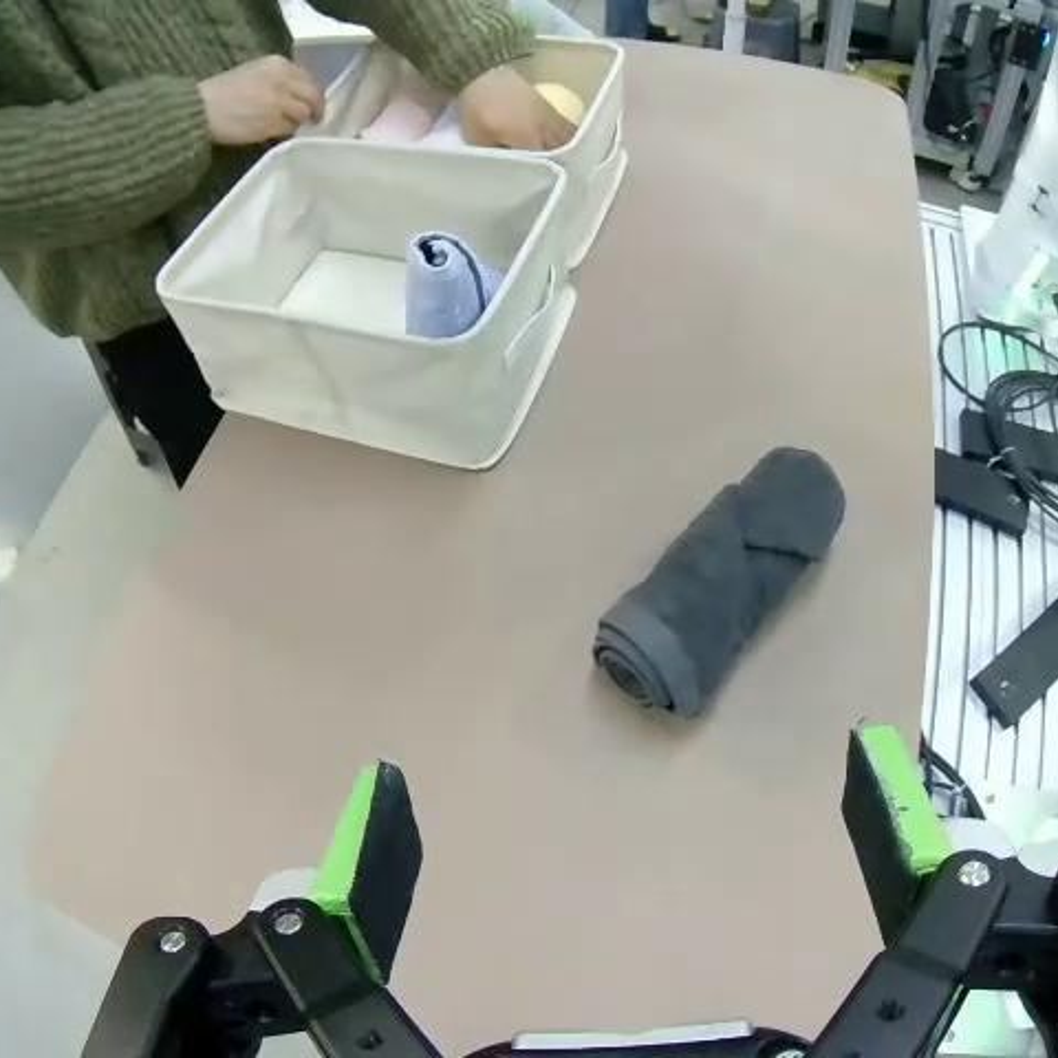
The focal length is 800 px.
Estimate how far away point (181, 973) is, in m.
0.083
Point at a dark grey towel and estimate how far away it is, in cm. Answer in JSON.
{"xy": [682, 627], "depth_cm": 46.1}
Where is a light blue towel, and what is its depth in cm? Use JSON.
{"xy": [450, 287], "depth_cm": 47.0}
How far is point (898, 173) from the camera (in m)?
0.804
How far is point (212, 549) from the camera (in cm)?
59.1
